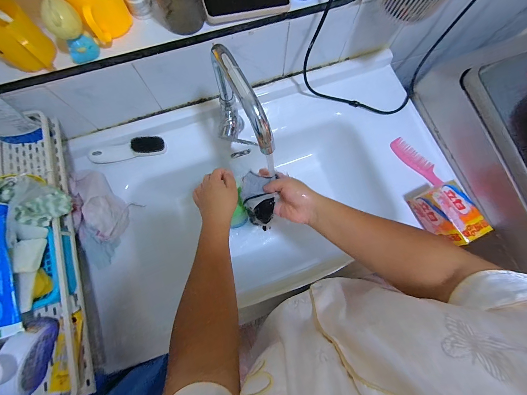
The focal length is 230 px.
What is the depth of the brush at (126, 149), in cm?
52.2
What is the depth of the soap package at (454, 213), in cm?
46.8
